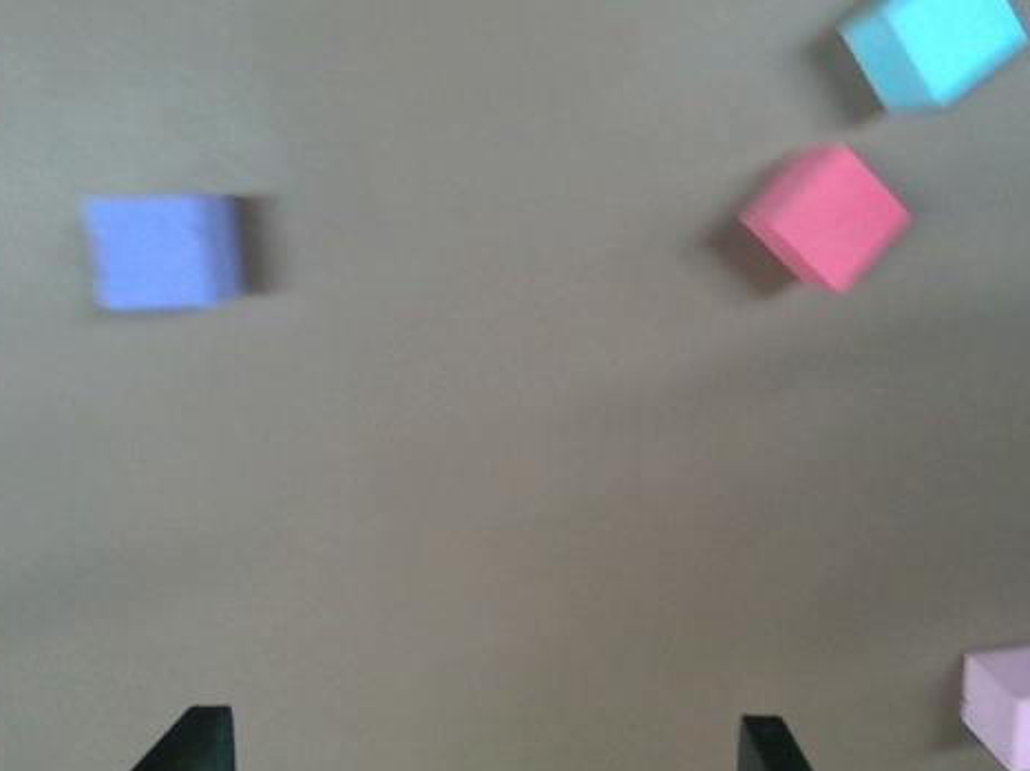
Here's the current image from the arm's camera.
Q: Someone named the side of the purple block @ x=164, y=248 that the pink foam cube @ x=827, y=215 is on and got it right. Which side did they name, left or right?
A: Right
Q: Going sideways from the right border of the picture to the purple block @ x=164, y=248, would the path cross the pink foam cube @ x=827, y=215's horizontal position?
A: Yes
